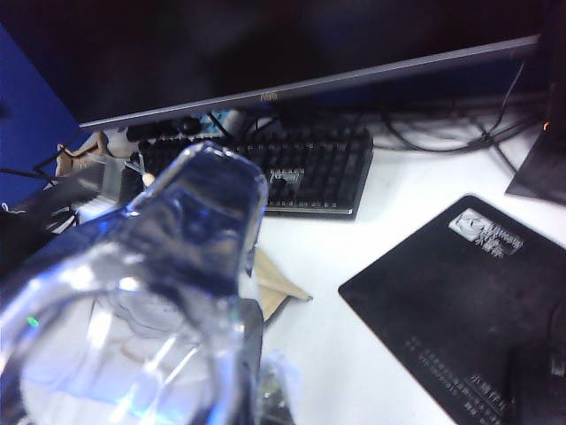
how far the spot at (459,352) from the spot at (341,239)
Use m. ~0.187 m.
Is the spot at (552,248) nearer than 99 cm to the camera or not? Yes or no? Yes.
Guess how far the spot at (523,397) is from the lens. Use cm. ~31.3 cm.
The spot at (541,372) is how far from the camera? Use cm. ~32.1 cm.
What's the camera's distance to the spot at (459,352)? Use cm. ~37.8 cm.
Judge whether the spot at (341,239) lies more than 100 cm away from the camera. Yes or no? No.
